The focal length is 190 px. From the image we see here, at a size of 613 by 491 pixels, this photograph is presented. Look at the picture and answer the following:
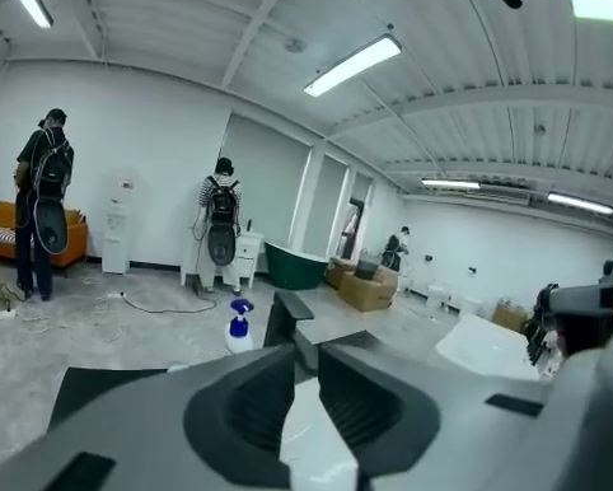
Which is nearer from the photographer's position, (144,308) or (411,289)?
(144,308)

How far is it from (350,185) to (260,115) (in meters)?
2.316

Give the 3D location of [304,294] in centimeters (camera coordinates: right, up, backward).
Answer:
(-3.0, -78.0, -298.0)

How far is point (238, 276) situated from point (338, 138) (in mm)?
2983

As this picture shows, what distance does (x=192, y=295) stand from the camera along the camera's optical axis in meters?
2.004

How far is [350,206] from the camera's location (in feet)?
14.880

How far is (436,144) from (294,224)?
2.891 m

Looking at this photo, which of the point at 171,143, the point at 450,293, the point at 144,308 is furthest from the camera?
the point at 450,293

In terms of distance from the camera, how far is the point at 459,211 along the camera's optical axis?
3925 millimetres

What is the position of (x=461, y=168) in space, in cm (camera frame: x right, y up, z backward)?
(276.8, 139.1, -276.2)

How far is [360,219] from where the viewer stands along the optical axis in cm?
467.4

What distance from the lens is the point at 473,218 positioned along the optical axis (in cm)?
363.7

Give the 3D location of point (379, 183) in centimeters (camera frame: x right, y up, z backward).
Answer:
(184.9, 156.8, -456.3)

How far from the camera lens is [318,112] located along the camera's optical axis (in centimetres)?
277.4

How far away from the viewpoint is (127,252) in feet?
6.477

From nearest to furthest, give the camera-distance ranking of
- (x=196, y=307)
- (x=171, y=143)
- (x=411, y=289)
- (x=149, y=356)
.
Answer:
(x=149, y=356)
(x=196, y=307)
(x=171, y=143)
(x=411, y=289)

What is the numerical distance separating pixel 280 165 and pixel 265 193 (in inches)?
22.58

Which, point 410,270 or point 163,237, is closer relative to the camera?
point 163,237

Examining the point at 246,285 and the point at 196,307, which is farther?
the point at 246,285

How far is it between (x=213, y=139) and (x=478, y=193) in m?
5.108

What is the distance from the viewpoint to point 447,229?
416.6 centimetres

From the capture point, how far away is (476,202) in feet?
11.028

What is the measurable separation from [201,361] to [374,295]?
8.087ft
